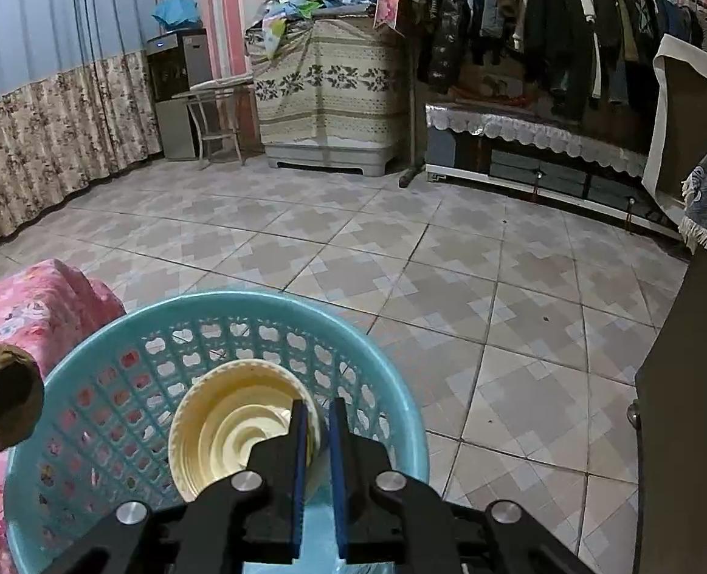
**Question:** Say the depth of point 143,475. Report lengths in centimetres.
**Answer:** 26.0cm

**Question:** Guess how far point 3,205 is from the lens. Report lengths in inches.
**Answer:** 62.0in

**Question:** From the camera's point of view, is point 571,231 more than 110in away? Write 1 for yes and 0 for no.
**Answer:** 0

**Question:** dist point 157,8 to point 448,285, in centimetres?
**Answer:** 276.9cm

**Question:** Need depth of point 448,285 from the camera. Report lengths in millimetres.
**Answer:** 1139mm

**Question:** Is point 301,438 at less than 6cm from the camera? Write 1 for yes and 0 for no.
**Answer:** 0

